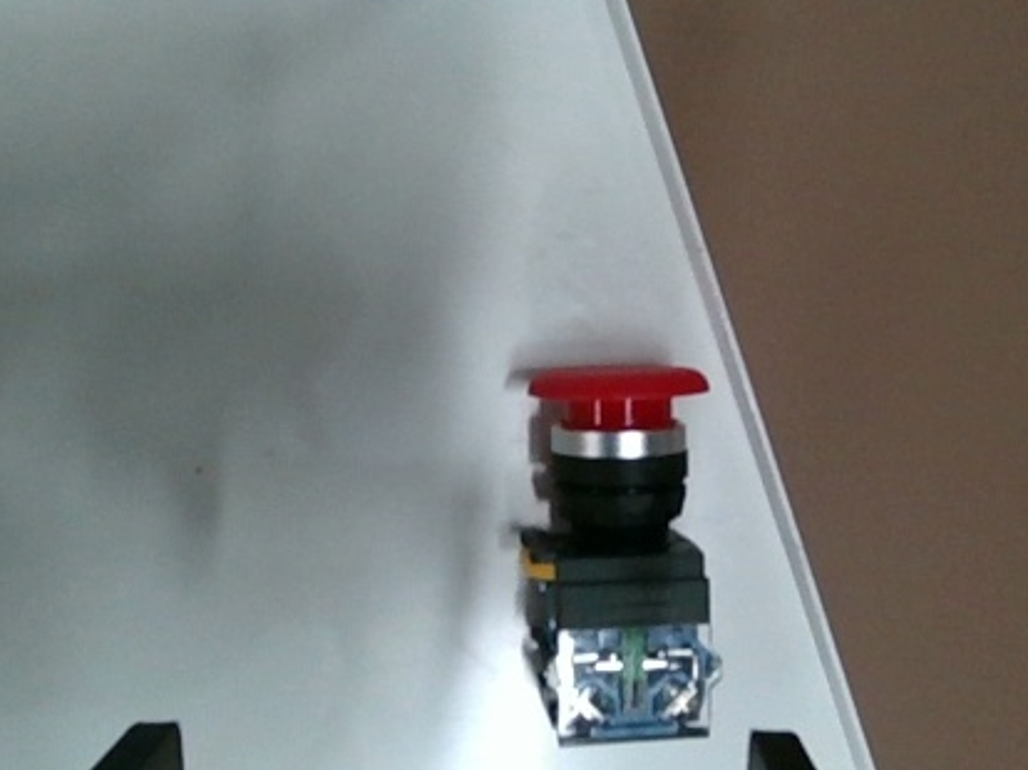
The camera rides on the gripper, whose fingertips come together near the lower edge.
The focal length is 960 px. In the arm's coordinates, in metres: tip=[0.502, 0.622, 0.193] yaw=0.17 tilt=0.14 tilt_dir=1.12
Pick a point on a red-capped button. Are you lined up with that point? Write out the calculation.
Red-capped button: at (607, 398)
Spot straight below the gripper: (468, 667)
Offset right in the picture ≈ 0.027 m
Offset up in the picture ≈ 0.060 m
Picture right, in the arm's axes = (cos(yaw), sin(yaw)) = (cos(0.17), sin(0.17)) = (0.986, 0.169)
Picture up, in the arm's axes = (-sin(yaw), cos(yaw)) = (-0.169, 0.986)
Move = offset right * picture right + offset up * picture up = 0.027 * (0.986, 0.169) + 0.060 * (-0.169, 0.986) = (0.016, 0.064) m
Goal = tip + move = (0.502, 0.622) + (0.016, 0.064) = (0.518, 0.686) m
Distance to move = sqrt(0.016^2 + 0.064^2) = 0.066 m
Lined up (within 0.02 m)? 0.066 >= 0.02, so no
